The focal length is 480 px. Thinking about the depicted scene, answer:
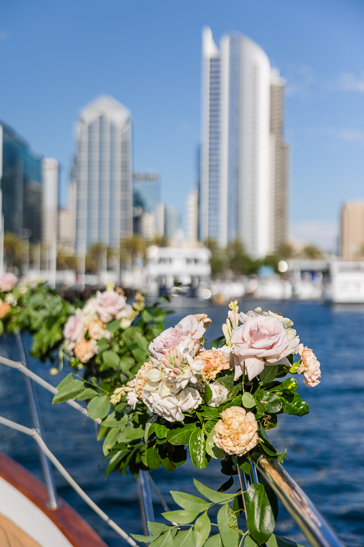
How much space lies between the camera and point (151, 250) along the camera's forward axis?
176ft

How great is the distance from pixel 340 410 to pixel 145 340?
1024 centimetres

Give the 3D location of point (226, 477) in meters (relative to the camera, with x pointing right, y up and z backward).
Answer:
(0.64, -2.91, -6.81)

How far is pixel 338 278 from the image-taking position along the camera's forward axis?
61438mm

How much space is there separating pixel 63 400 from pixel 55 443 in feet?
23.5

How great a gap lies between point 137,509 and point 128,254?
219 feet

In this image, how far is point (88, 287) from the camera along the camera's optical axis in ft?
158

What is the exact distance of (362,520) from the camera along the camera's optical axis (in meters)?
6.00

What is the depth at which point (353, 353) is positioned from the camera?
2100 cm

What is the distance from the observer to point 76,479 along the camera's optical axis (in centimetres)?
656

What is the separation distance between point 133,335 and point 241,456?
3.44 ft

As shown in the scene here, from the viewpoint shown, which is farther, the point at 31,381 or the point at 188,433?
the point at 31,381

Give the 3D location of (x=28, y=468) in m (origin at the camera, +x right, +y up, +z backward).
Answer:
(-2.30, -2.91, -7.14)

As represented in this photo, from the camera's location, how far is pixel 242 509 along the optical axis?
978mm

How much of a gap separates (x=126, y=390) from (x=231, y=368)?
0.30 meters

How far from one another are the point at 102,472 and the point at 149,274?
46.4 m

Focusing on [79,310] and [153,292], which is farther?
[153,292]

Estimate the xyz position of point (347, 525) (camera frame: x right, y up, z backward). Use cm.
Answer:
(204, -311, -589)

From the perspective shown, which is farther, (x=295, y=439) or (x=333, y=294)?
(x=333, y=294)

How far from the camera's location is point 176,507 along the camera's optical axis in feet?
20.5

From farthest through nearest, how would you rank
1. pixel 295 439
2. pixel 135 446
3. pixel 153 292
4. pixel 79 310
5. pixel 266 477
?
pixel 153 292
pixel 295 439
pixel 79 310
pixel 135 446
pixel 266 477

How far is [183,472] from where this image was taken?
739 cm

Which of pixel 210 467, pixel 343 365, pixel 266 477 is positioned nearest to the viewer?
pixel 266 477
